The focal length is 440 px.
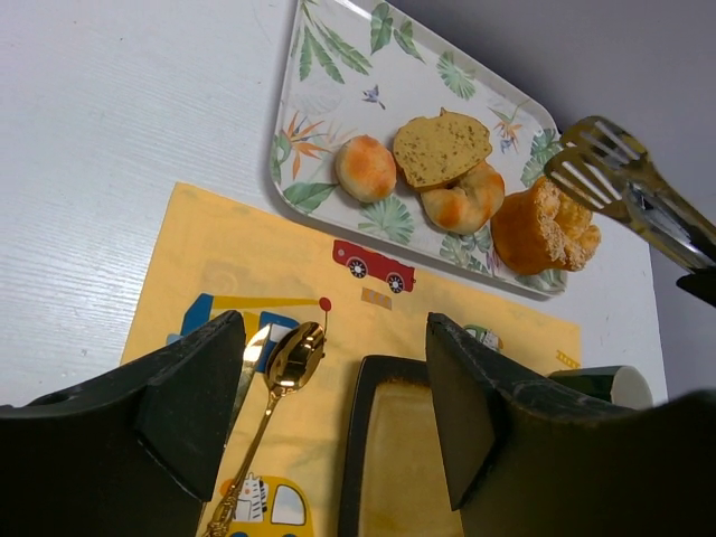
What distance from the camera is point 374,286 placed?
0.449m

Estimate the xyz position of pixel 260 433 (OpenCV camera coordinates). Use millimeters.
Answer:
(-73, 131, 356)

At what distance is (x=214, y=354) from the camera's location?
0.115m

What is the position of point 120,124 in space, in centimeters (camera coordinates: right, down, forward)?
(-18.5, -12.0, 35.2)

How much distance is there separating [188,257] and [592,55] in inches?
23.71

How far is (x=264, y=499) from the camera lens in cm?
34.7

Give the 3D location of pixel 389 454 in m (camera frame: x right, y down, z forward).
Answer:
(0.038, 0.170, 0.410)

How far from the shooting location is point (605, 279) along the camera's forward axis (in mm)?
704

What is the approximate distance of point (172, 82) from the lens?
1.259ft

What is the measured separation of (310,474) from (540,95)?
640mm

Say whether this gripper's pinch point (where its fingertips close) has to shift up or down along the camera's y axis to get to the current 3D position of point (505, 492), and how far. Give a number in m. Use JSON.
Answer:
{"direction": "down", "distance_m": 0.021}

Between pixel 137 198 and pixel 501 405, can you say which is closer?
pixel 501 405

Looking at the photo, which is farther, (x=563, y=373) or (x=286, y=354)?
(x=563, y=373)

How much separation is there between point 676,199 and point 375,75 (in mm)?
336

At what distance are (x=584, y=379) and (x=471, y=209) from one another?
0.224 metres

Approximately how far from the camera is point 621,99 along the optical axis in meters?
0.662

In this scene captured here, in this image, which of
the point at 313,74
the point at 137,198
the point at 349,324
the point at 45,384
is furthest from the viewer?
the point at 313,74

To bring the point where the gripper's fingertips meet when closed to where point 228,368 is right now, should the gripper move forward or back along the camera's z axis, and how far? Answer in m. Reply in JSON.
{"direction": "back", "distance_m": 0.020}

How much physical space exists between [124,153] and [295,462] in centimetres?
28.9

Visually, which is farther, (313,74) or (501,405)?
(313,74)

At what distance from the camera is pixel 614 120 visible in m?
0.702

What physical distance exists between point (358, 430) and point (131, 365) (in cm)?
31.3

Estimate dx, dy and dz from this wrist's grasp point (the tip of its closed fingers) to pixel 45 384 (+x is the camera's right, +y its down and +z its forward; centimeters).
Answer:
(-19.9, 5.8, 14.2)

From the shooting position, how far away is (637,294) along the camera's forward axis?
748 millimetres

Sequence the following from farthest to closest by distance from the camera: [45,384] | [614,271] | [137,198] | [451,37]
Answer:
[614,271], [451,37], [137,198], [45,384]

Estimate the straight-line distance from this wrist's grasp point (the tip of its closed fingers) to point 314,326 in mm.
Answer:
225

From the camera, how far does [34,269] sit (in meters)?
0.301
